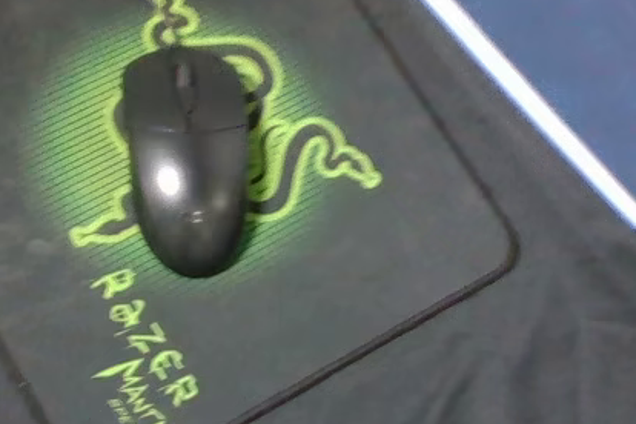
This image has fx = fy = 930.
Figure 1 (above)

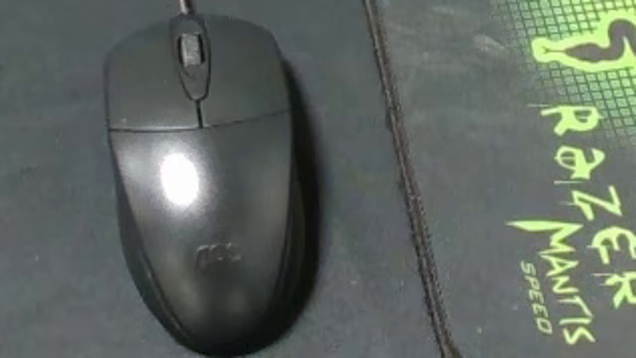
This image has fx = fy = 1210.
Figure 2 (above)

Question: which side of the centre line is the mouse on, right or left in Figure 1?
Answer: left

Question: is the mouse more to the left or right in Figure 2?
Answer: left

